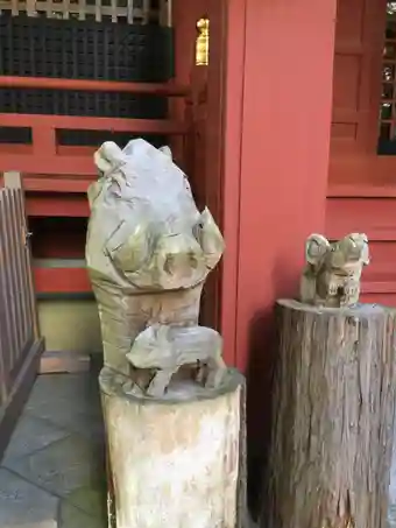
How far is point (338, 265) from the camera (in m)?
2.062
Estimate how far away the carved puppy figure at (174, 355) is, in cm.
190.1
